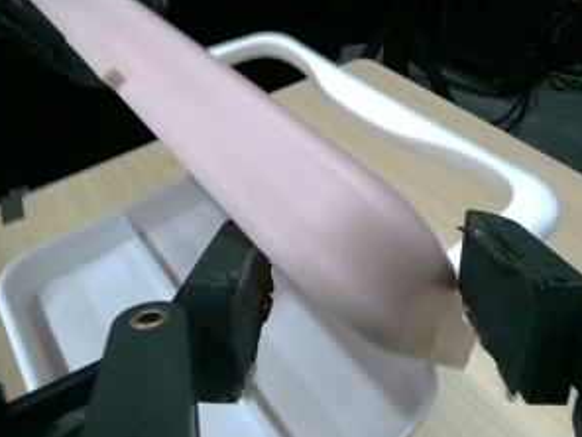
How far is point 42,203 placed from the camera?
49.7 cm

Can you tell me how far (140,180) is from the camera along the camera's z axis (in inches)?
20.21

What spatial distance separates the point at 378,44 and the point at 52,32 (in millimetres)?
1586

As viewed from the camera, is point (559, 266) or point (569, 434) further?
point (569, 434)

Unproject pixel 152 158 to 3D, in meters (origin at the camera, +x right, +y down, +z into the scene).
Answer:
(-0.168, -0.073, 0.539)

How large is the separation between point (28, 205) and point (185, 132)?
474mm

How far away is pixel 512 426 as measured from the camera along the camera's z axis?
294mm

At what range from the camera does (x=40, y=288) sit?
0.277 m

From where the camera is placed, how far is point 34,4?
184 mm

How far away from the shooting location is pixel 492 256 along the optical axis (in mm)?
81

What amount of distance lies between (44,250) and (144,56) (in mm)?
180

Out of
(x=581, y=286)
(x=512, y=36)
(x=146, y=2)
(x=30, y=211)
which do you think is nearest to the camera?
(x=581, y=286)

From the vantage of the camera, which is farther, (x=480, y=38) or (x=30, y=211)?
(x=480, y=38)

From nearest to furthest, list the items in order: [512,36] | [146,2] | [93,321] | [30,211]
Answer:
[146,2], [93,321], [30,211], [512,36]

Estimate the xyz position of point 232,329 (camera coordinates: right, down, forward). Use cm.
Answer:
(-1.0, 1.9, 7.4)

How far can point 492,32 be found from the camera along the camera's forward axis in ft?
5.014

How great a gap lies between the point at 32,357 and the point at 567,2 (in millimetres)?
2011

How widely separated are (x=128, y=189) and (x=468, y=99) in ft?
5.255

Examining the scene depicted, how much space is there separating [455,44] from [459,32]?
51 millimetres

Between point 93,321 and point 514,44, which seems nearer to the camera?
point 93,321

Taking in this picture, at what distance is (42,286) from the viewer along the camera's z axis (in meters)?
0.278

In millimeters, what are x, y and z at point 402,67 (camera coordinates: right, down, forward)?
(442, -597, 1659)

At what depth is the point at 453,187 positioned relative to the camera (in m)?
0.465
